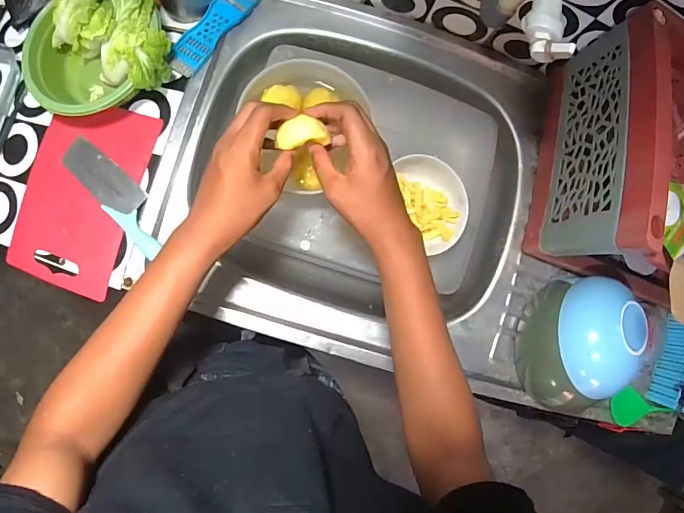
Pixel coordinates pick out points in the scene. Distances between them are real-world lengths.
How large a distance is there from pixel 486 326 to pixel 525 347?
0.07 meters

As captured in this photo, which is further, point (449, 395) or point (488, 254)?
point (488, 254)

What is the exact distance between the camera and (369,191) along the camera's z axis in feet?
1.36

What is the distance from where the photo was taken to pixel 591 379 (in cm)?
59.0

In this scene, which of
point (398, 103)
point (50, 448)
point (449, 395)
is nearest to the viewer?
point (50, 448)

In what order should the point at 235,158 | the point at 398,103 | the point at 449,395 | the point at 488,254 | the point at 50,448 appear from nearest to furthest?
the point at 50,448
the point at 235,158
the point at 449,395
the point at 398,103
the point at 488,254

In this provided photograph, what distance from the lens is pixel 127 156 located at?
599mm

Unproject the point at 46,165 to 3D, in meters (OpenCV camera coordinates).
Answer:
(-0.436, -0.137, 0.580)

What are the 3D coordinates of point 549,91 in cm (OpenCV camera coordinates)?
(34.9, -26.0, 66.9)

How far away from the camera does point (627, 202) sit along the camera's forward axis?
16.81 inches

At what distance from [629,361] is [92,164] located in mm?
847

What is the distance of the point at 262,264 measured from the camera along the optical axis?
70.4 centimetres

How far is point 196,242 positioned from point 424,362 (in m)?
0.24

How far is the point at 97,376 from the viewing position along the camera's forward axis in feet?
1.06

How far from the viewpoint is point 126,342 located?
13.44 inches

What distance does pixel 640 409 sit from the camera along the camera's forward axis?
0.69 meters

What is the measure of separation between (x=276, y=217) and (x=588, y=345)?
18.53 inches

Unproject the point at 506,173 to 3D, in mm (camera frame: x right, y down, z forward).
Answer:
(263, -127, 696)

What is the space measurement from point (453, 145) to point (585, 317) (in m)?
0.30

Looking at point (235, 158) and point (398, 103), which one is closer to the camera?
point (235, 158)

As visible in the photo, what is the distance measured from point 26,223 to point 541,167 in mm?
779

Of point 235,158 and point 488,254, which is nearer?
point 235,158

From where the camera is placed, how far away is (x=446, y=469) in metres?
0.39
